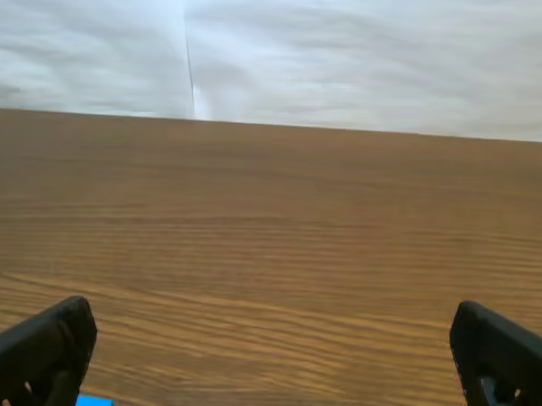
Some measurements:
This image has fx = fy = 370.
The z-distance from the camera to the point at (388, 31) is 526 millimeters.
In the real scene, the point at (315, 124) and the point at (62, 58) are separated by 442 millimeters, point to point.
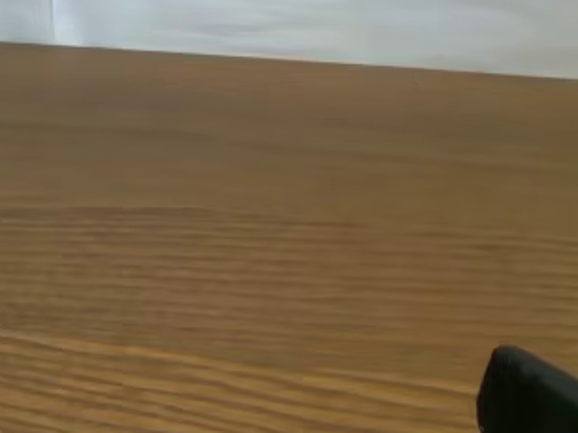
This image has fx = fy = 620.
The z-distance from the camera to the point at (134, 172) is 436 millimeters.
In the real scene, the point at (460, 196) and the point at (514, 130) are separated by 121 millimeters, point to point.
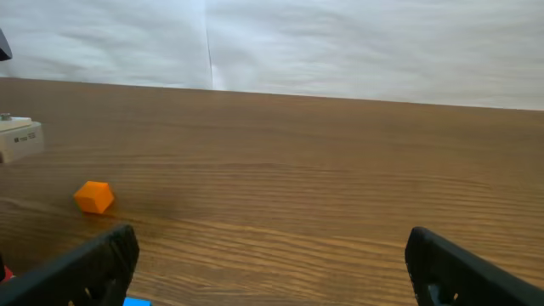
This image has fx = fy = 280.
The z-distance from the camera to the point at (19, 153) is 218 millimeters.
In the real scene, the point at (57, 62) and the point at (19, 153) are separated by 596 millimeters, point to point.
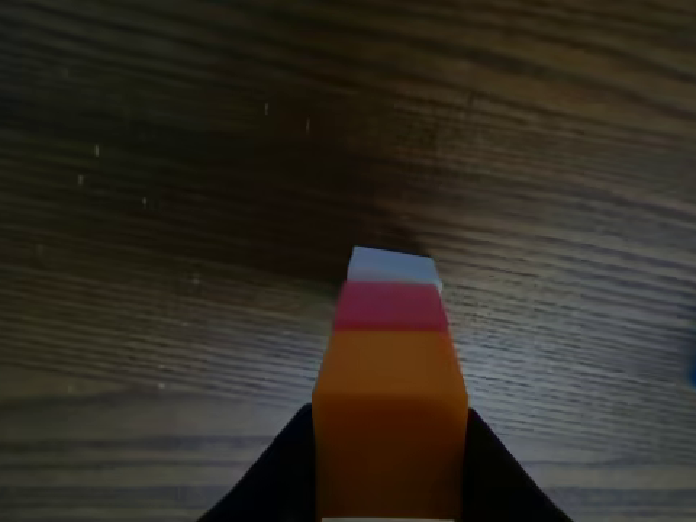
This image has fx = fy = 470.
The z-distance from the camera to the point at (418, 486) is 82 millimeters.
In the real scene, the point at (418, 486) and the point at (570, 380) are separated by 100 millimeters, point to point.
